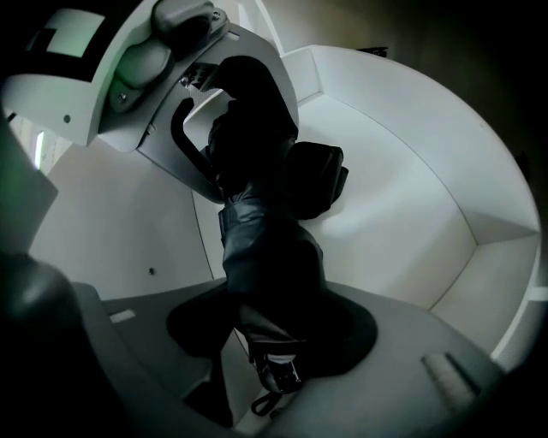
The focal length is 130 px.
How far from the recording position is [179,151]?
8.6 cm

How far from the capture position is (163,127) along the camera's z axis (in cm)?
6.8

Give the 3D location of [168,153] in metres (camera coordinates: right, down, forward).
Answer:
(-0.080, -0.049, 0.082)

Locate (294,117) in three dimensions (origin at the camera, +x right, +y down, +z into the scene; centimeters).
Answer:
(2.7, -10.5, 12.0)

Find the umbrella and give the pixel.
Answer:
(258, 248)

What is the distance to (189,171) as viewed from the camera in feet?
0.326

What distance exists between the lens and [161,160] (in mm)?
81

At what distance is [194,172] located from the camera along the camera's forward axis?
10.2cm

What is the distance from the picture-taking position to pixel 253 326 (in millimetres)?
73

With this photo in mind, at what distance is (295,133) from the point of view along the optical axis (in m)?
0.131

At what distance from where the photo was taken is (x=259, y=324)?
72mm
